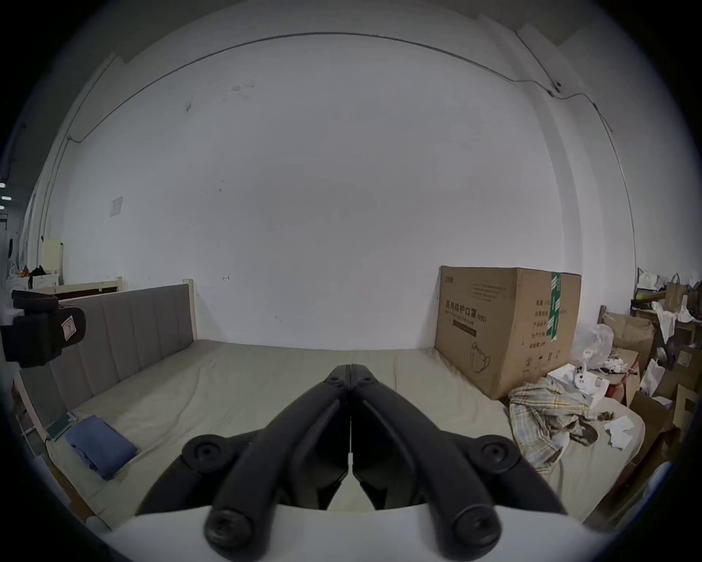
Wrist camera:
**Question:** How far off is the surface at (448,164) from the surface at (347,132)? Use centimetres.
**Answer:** 66.2 cm

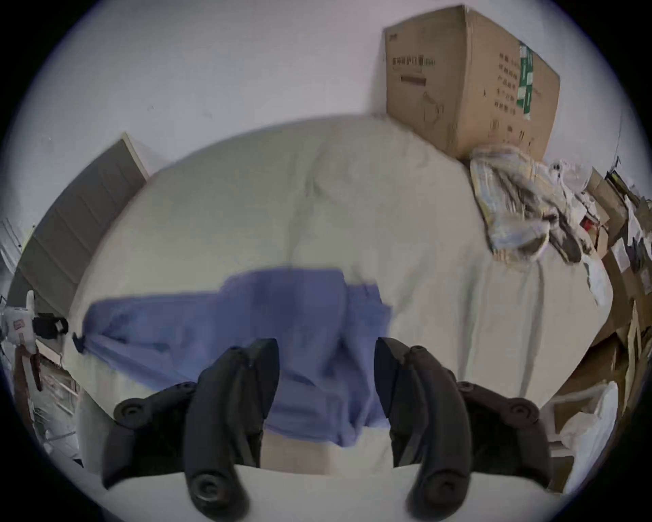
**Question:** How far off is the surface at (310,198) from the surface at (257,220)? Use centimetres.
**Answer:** 10.6 cm

